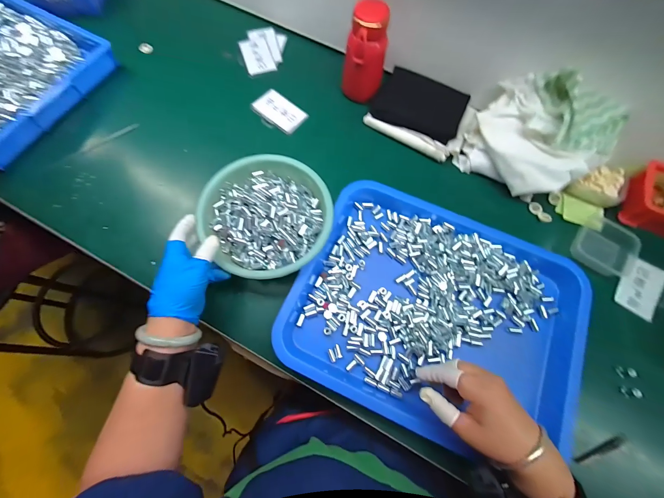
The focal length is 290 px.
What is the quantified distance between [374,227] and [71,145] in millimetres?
590

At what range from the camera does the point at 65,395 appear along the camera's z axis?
1.163m

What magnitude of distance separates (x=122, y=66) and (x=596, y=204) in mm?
917

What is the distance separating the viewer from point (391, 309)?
16.45 inches

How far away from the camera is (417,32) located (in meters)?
0.558

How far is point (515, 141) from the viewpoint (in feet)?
1.550

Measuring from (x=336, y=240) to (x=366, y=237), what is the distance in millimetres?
46

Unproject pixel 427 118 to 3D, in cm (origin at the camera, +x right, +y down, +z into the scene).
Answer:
(18.9, -25.8, 57.4)

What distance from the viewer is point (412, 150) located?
0.536 meters

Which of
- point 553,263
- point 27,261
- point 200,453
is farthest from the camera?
point 200,453

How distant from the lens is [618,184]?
476 millimetres

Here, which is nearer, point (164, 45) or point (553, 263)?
point (553, 263)

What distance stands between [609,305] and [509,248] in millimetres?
197

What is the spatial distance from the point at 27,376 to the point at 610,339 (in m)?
1.832

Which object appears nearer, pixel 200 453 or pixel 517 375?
pixel 517 375

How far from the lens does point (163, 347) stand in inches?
12.75

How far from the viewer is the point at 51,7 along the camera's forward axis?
0.580 m

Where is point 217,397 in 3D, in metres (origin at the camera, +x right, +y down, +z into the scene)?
(-0.442, 0.576, 1.122)

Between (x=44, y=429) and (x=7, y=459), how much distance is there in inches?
5.45

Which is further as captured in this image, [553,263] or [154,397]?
[553,263]

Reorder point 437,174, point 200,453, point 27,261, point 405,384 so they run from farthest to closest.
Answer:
point 200,453 > point 27,261 > point 437,174 > point 405,384

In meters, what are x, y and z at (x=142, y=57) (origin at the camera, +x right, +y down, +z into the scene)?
(-0.383, -0.388, 0.587)

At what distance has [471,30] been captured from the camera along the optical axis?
493 millimetres
